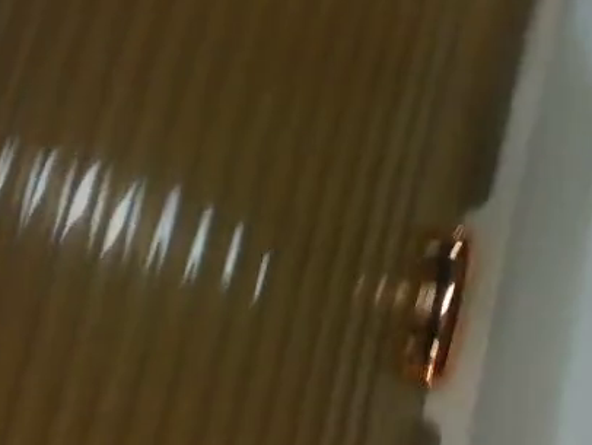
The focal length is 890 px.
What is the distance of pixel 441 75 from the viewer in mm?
278

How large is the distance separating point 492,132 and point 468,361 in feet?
0.24

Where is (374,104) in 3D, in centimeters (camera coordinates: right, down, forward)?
(2.3, -3.5, 26.8)

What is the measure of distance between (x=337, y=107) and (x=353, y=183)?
23mm

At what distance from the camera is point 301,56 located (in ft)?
0.86

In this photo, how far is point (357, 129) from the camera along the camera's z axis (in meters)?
0.27

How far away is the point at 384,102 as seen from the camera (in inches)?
10.62

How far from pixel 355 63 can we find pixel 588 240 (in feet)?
0.54

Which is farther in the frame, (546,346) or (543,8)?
(546,346)

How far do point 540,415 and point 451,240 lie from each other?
0.14 meters

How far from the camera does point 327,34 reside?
26.6 cm

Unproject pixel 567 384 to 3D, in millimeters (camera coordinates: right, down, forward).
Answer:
(113, 67, 367)

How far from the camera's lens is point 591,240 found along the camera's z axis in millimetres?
381

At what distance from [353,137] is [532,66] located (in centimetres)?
6.4

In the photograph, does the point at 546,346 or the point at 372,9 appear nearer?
the point at 372,9

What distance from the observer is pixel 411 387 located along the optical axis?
0.26m

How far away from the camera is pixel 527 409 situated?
1.210 feet

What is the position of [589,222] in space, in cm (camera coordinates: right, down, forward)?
(12.7, 0.0, 38.3)

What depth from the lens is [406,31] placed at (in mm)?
275

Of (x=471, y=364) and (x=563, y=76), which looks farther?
(x=563, y=76)
